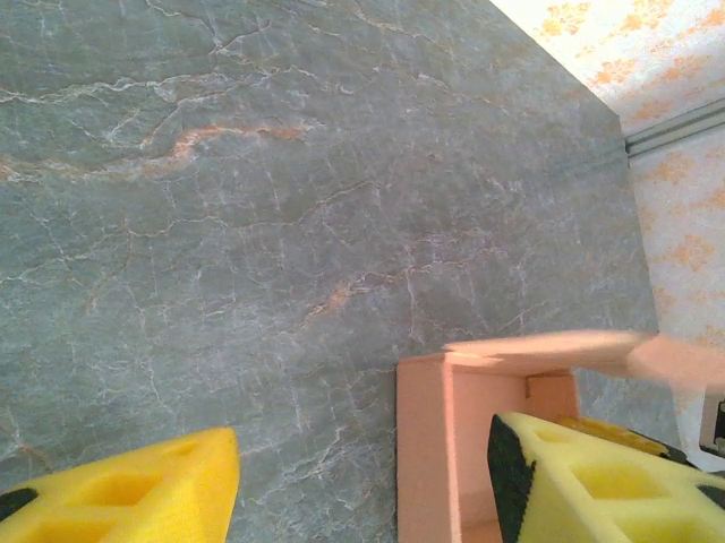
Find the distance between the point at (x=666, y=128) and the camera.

Maybe 70.8 centimetres.

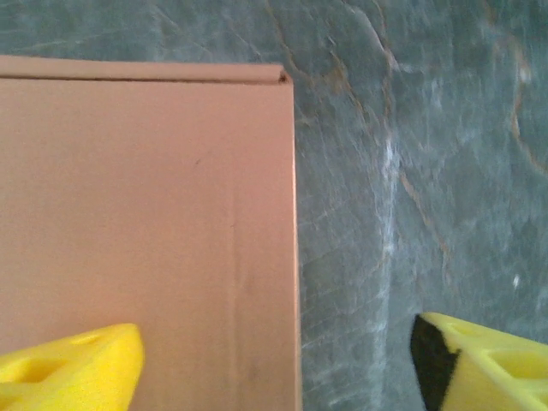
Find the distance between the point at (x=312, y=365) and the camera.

Maybe 14.3 centimetres.

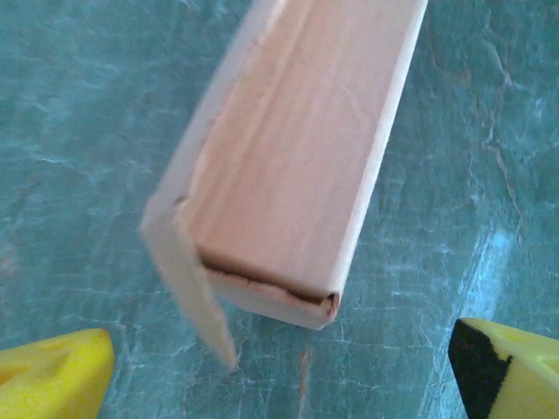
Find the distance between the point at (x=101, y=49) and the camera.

Maybe 22.4 centimetres.

